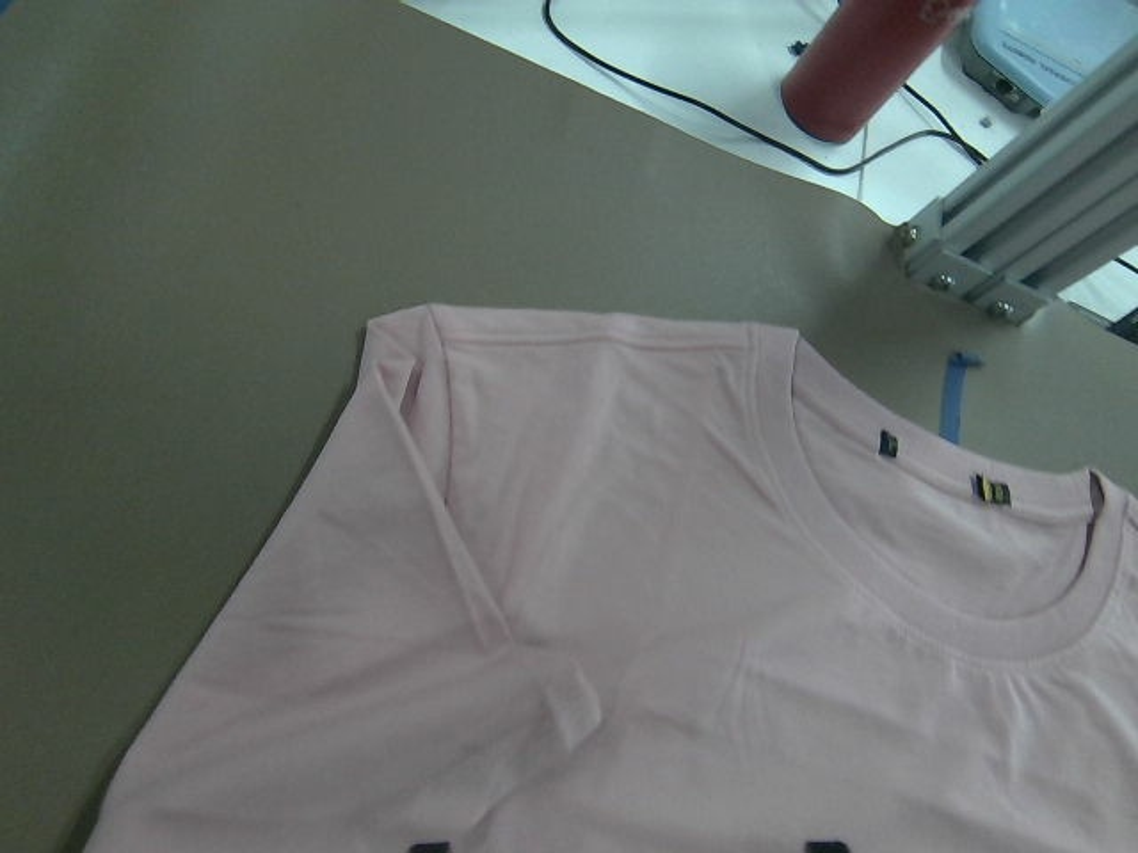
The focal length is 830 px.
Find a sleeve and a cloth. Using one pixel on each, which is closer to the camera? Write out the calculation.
Sleeve: at (358, 706), depth: about 23.5 cm
Cloth: at (601, 585), depth: about 27.3 cm
Compare the depths: 23.5 < 27.3
Answer: sleeve
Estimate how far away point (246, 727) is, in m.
0.224
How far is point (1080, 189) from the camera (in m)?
0.312
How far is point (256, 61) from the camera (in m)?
0.306
